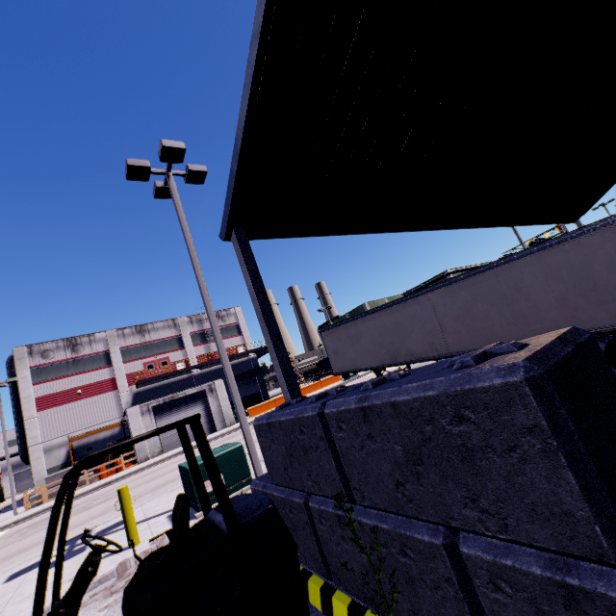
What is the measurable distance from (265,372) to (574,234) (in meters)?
38.8

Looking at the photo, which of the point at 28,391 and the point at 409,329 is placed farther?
the point at 28,391

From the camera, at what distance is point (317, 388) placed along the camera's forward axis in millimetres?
37906

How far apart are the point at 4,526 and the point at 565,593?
2874cm

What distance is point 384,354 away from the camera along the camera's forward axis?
1453 centimetres

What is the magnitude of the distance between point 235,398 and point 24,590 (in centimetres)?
545

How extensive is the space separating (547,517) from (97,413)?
40.7 meters

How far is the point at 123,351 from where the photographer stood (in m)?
36.3

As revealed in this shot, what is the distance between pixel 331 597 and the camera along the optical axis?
2.97 meters

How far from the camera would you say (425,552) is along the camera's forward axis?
88.7 inches

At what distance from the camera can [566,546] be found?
1.51m

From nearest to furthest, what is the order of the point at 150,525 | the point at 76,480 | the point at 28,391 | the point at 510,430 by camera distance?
the point at 510,430 < the point at 76,480 < the point at 150,525 < the point at 28,391

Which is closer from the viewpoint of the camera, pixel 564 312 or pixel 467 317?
pixel 564 312

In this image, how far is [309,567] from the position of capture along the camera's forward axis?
3879mm

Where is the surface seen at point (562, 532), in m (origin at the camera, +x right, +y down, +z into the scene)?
(1.25, 1.10, 1.51)

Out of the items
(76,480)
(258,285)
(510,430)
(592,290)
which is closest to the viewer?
(510,430)

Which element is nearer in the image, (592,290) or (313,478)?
(313,478)

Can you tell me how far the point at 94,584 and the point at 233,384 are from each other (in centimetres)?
453

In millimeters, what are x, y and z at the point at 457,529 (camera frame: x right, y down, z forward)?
(1005, 1490, 2068)

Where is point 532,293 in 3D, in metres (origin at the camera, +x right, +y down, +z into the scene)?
(6.78, -0.45, 9.30)

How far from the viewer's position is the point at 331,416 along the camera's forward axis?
9.57 ft

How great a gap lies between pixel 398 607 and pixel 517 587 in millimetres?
1357

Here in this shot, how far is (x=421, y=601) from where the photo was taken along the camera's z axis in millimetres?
2381
